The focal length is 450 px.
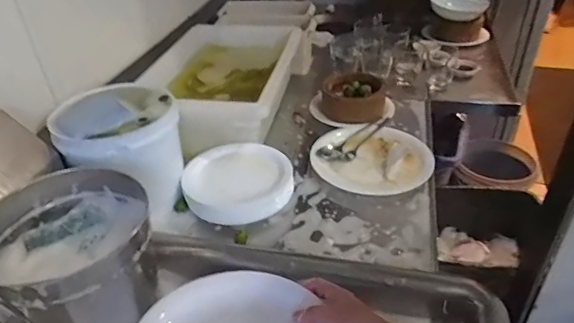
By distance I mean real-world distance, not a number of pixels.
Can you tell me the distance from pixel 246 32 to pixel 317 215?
605mm

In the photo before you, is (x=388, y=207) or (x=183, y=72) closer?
(x=388, y=207)

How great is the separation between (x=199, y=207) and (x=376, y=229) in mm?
289

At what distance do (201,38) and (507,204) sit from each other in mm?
944

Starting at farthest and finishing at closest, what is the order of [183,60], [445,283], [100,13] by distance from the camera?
[183,60]
[100,13]
[445,283]

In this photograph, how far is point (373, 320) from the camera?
46.9 centimetres

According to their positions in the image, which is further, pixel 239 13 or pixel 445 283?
pixel 239 13

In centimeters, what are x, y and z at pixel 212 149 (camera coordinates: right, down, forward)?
(-14.0, -2.2, 84.1)

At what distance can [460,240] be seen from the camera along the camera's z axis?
130.6 cm

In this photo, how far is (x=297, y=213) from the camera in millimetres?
755

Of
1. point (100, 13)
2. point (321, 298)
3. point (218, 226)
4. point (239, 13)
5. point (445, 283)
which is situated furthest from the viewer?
point (239, 13)

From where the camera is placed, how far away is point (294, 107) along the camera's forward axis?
1.057 meters

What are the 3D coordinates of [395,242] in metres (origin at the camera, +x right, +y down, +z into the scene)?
(0.169, 0.126, 0.696)

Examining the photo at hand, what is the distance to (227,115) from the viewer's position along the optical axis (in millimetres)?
809

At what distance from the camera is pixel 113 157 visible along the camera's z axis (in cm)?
65.9

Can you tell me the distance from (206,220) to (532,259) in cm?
97.5

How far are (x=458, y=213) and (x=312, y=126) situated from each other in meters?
0.575

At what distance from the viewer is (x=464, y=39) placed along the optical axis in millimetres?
1245

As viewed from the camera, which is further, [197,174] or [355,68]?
[355,68]

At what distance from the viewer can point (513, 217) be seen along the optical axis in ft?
4.136

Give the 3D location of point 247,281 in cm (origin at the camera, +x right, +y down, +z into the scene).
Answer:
(-4.8, 14.8, 55.4)

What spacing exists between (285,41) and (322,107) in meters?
0.224

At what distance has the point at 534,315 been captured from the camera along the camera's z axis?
0.914 meters
